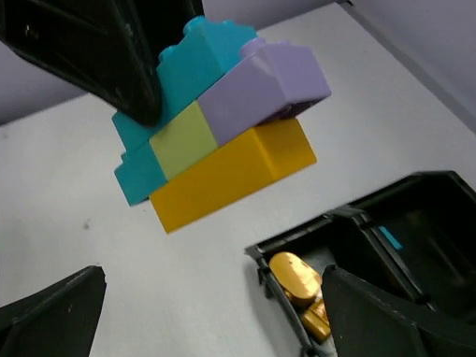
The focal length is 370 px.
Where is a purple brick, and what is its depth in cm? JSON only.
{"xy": [277, 81], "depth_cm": 11.1}
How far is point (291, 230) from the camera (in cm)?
44.0
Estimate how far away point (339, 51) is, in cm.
63.5
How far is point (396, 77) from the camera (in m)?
0.59
